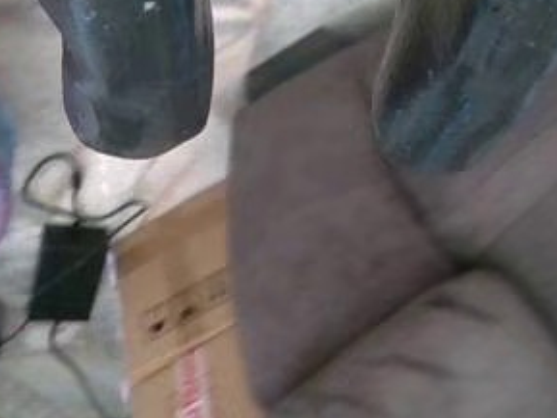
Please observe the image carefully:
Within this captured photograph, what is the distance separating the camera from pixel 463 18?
6.8 cm

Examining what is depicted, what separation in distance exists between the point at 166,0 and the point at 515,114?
0.135 ft

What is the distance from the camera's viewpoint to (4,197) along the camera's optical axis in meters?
0.736

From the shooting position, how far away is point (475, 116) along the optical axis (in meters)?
0.084

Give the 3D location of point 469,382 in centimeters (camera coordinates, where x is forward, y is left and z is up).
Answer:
(62.8, -15.1, -13.8)

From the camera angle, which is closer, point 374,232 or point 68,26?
point 68,26

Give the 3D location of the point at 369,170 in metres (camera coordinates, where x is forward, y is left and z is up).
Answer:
(0.780, -0.091, 0.039)

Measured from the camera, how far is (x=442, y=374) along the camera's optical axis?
2.048 ft

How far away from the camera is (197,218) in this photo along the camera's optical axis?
3.682 feet

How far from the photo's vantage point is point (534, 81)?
77 mm

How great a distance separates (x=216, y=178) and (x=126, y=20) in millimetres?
1072

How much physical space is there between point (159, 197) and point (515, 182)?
0.609 metres

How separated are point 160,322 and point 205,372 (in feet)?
0.387

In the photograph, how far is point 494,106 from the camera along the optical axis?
82mm

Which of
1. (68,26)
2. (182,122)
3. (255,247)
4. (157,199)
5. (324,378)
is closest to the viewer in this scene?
(68,26)

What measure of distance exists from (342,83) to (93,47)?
80.4cm

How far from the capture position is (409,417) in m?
0.625

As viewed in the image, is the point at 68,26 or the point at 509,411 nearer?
the point at 68,26

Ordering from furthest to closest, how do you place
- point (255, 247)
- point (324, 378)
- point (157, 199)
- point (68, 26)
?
point (157, 199), point (255, 247), point (324, 378), point (68, 26)

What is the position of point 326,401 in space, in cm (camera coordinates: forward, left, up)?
(64.4, -3.9, -15.8)

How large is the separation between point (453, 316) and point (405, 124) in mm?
564

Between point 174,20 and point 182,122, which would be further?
point 182,122

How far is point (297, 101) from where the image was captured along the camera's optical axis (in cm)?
88.1
